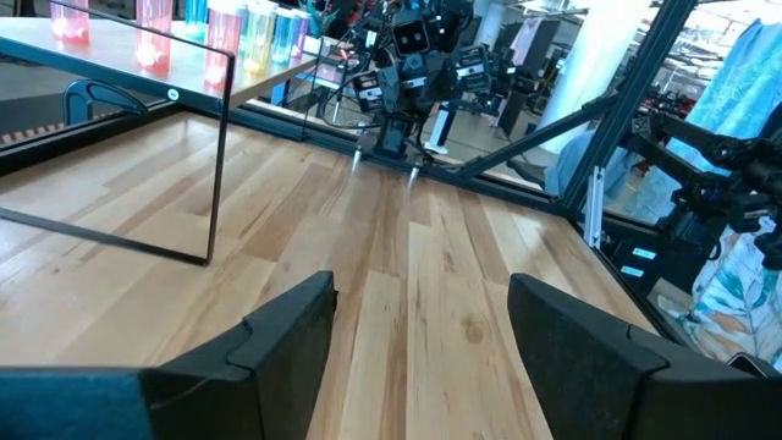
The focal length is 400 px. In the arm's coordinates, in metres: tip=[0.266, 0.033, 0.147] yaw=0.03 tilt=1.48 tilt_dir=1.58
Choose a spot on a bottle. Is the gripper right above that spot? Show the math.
Bottle: pixel (77, 28)
Where the gripper would land: below the picture
Offset right in the picture ≈ -0.271 m
Offset up in the picture ≈ 0.251 m
Picture right, in the arm's axes = (cos(yaw), sin(yaw)) = (cos(0.03), sin(0.03)) = (1.000, 0.030)
Picture up, in the arm's axes = (-sin(yaw), cos(yaw)) = (-0.030, 1.000)
Move = offset right · picture right + offset up · picture up = -0.271 · (1.000, 0.030) + 0.251 · (-0.030, 1.000) = (-0.279, 0.243) m
Goal = tip + move = (0.266, 0.033) + (-0.279, 0.243) = (-0.013, 0.276) m
Distance to move = √((-0.279)² + 0.243²) = 0.370 m
Lined up (within 0.02 m)? 0.370 ≥ 0.02, so no
